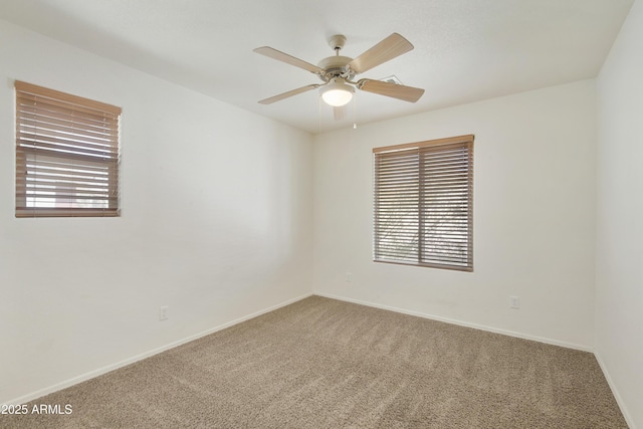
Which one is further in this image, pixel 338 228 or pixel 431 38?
pixel 338 228

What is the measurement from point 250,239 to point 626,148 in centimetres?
336

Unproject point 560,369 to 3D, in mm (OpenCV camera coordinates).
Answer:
(1922, 1247, 2352)

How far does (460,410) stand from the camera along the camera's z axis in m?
1.88

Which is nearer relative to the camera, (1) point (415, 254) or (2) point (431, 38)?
(2) point (431, 38)

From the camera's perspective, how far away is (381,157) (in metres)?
3.92

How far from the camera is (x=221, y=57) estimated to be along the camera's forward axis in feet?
7.54

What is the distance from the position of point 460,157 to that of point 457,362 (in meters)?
2.13

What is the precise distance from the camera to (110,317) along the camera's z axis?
2328mm

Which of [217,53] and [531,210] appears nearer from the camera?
[217,53]

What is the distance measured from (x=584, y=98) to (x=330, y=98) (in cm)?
245

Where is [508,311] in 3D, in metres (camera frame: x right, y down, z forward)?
(1.95, 1.02, 3.04)

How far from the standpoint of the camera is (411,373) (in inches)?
91.0

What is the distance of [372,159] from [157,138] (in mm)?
2542

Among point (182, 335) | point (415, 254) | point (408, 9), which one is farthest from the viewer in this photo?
point (415, 254)

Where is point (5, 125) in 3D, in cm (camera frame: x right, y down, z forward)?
(-203, -58, 188)

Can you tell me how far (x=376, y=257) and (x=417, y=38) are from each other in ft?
8.70

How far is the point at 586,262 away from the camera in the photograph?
105 inches

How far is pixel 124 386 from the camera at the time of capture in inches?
83.4

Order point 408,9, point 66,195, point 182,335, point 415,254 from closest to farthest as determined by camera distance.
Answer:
1. point 408,9
2. point 66,195
3. point 182,335
4. point 415,254

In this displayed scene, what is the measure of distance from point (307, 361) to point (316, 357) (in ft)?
0.34

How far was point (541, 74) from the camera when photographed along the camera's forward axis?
2.56 meters

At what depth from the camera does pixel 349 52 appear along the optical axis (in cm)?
219
